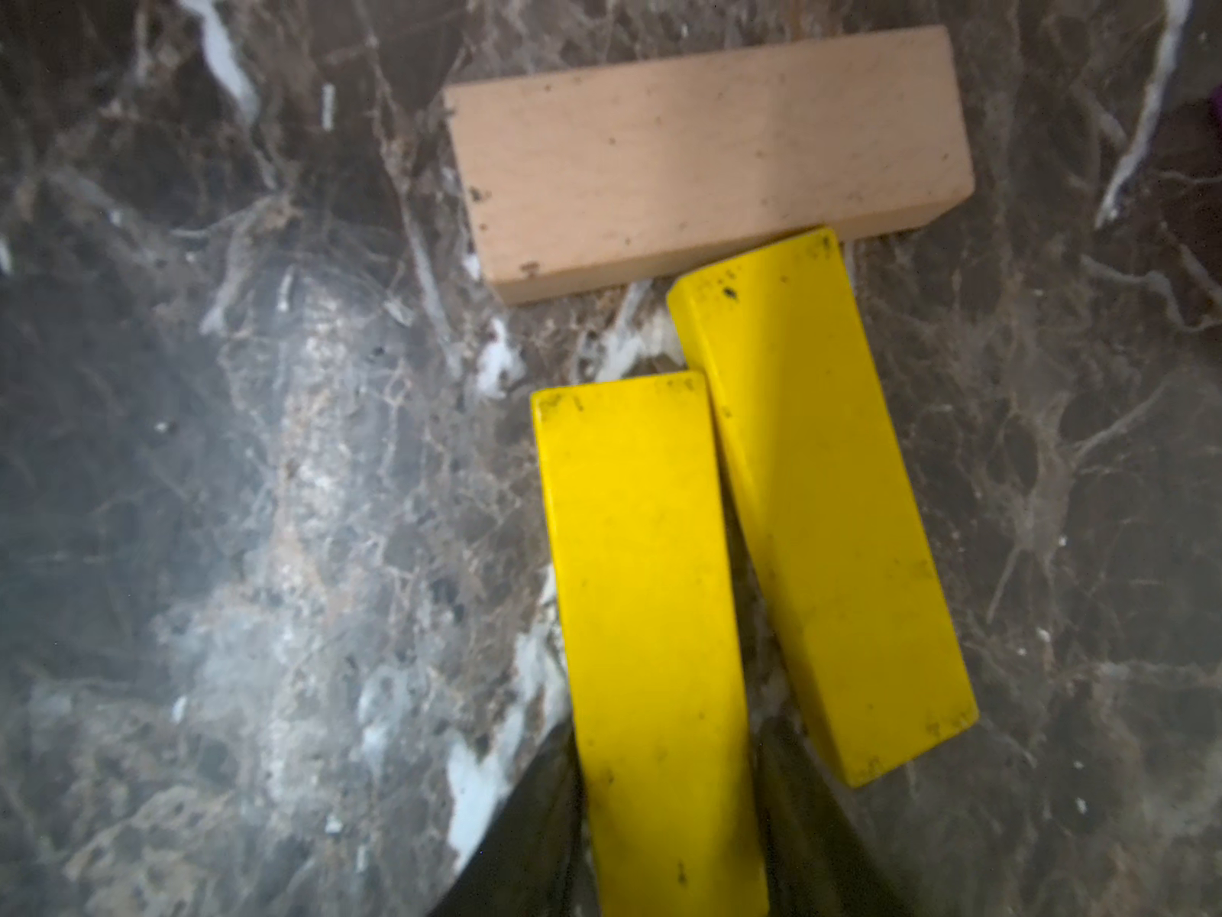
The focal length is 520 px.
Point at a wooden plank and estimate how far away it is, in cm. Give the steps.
Location: (631, 170)
Edges: (466, 197), (961, 111)
Span in the image = √((961 - 466)² + (197 - 111)²) = 502 px
Physical span ≈ 8.8 cm
Depth = focal length × physical span / span in the image = 520 × 8.8 / 502 = 9.1 cm
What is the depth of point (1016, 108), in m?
0.112
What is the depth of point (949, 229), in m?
0.110
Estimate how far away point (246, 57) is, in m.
0.086
